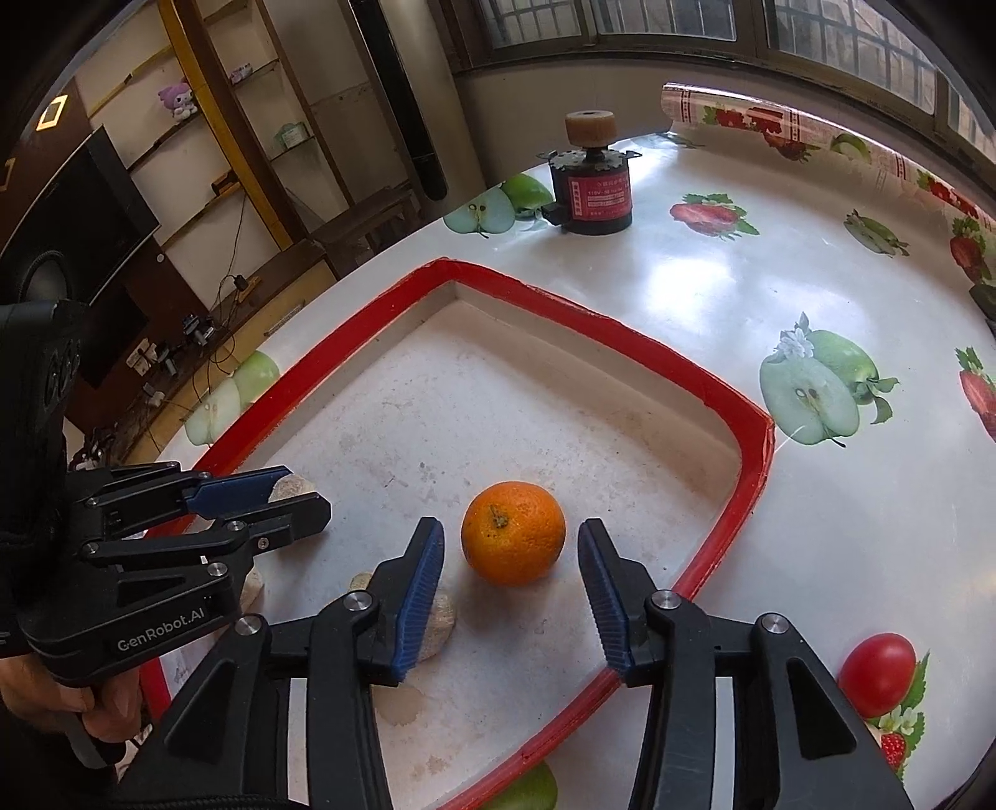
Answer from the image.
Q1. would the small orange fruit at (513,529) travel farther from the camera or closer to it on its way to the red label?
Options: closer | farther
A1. farther

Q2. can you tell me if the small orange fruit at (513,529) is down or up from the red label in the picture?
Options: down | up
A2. down

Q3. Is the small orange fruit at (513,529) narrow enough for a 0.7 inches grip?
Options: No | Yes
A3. No

